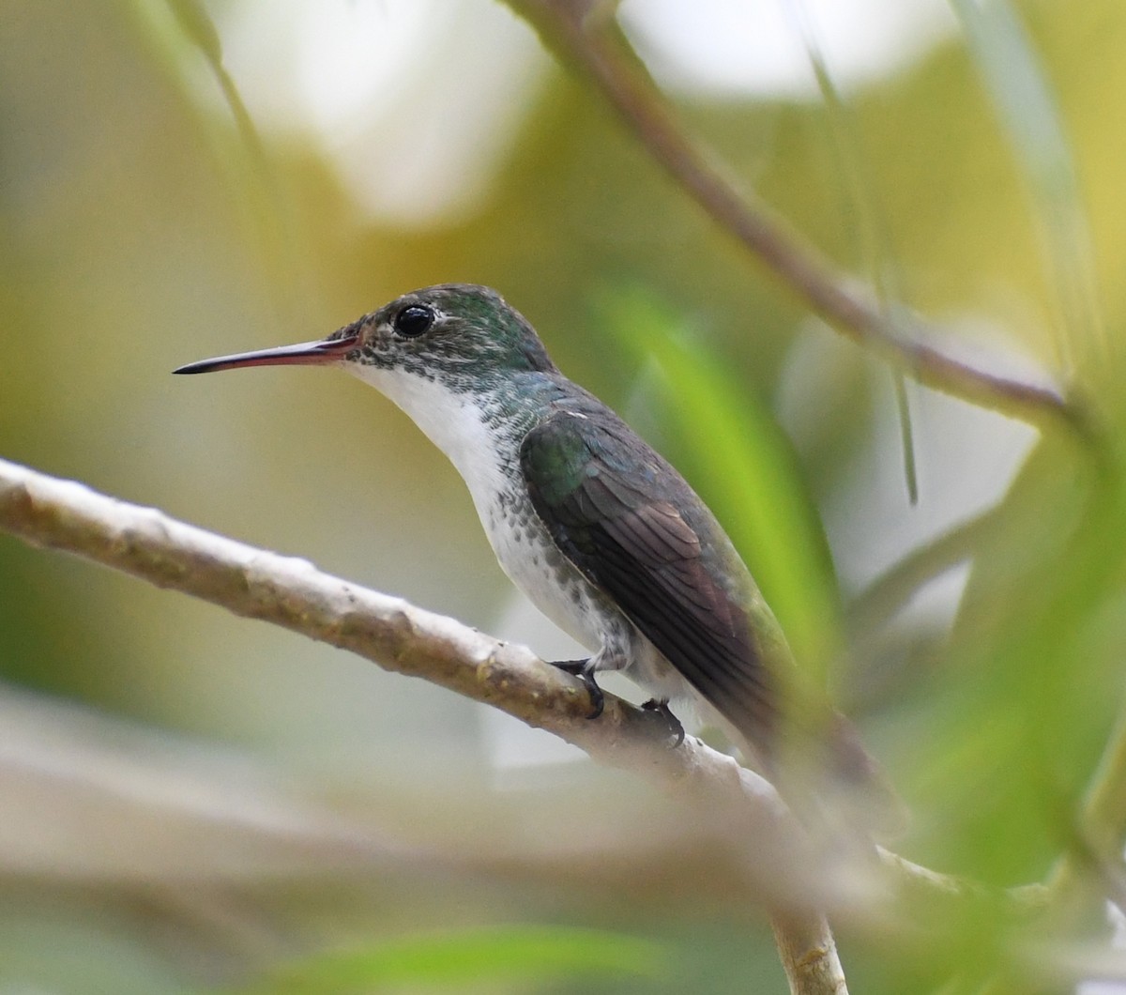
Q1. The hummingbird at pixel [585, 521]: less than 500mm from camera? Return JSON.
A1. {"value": true}

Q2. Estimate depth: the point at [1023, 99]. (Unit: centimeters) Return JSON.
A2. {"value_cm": 14.7}

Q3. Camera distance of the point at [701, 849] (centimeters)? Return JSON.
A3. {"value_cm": 12.5}

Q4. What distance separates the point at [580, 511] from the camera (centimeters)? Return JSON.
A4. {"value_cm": 22.9}

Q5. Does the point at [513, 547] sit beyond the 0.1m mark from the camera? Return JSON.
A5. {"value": true}

